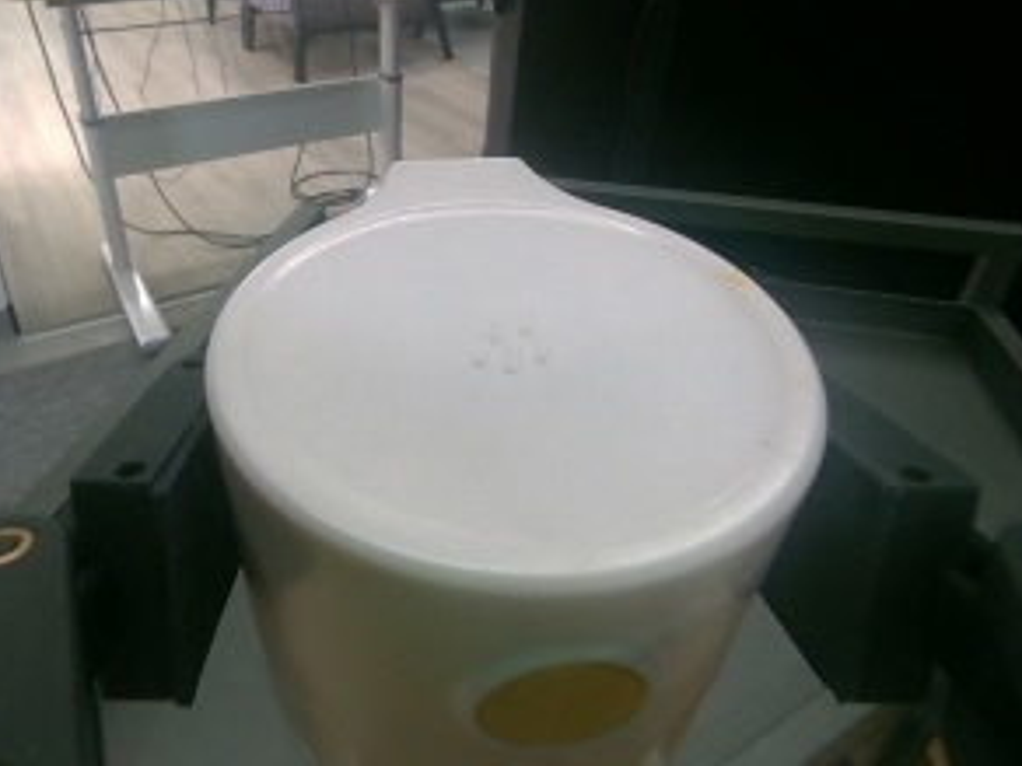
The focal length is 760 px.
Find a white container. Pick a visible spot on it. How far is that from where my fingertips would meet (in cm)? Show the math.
Where the fingertips would meet: at (484, 396), depth ≈ 11.4 cm
White container: at (519, 407), depth ≈ 6.5 cm
Forward = object depth - fingertip depth = 6.5 - 11.4 = -4.9 cm
Right of the fingertips ≈ -0.1 cm
Down from the fingertips ≈ -0.2 cm
Total distance = √(forward² + right² + down²) = √((-4.9)² + (-0.1)² + (-0.2)²) = 4.9 cm
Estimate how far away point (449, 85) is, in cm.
323.6
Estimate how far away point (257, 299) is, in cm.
7.6
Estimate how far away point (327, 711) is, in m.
0.075
